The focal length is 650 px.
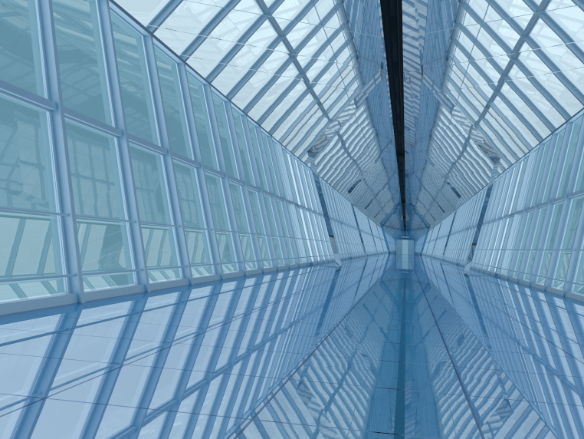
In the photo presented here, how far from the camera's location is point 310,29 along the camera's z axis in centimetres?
921

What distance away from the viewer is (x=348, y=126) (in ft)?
57.0

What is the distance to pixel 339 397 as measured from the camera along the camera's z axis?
3.82m

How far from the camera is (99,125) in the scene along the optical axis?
30.2ft

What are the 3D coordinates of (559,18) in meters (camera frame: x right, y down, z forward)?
(3.81, -2.76, 8.82)

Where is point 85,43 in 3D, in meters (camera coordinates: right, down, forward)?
(-12.79, -10.55, 38.83)

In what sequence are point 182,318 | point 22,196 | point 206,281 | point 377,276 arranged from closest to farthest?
1. point 182,318
2. point 206,281
3. point 377,276
4. point 22,196

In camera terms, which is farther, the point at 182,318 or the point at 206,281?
the point at 206,281

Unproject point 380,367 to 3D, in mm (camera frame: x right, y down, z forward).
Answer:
(595, 940, 4807)

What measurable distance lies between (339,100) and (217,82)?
10.9ft

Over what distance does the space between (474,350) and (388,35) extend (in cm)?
484

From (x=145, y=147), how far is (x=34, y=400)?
8051 millimetres

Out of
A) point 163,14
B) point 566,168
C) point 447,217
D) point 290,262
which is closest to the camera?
point 163,14

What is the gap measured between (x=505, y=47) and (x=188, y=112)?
7.00 m

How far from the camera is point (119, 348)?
495 cm

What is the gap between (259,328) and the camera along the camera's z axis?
646cm

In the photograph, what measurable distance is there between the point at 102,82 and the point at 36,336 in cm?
3366

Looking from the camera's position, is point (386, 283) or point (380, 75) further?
point (386, 283)

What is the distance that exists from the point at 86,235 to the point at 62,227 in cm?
2648

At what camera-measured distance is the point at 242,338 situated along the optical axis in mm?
5809

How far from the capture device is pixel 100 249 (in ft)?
106

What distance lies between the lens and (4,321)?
597 cm

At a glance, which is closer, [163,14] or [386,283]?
[163,14]
